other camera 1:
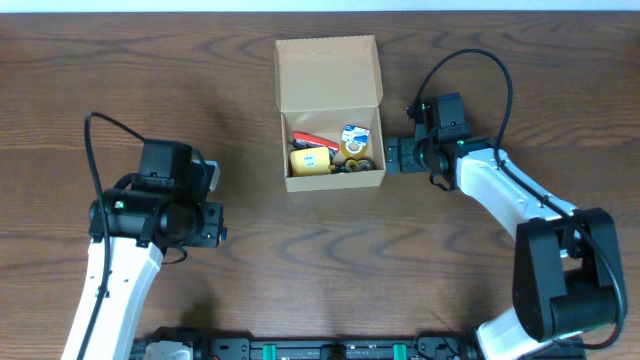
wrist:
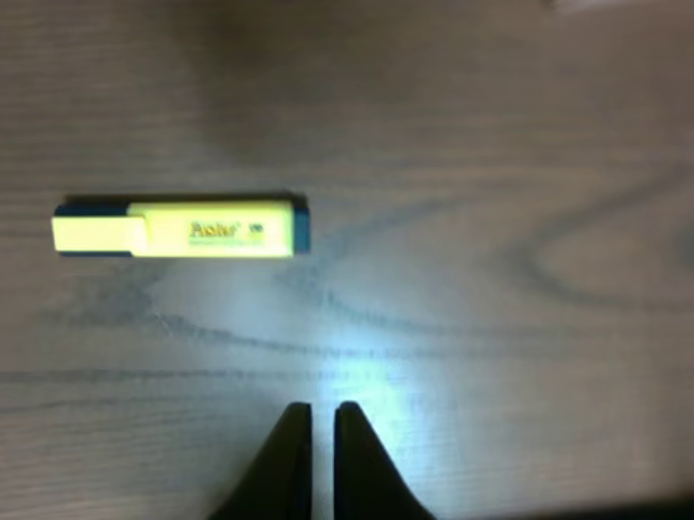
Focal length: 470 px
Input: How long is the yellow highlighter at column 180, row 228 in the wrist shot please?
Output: 11.5 centimeters
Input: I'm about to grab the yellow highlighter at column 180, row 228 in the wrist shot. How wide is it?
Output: 3.1 centimeters
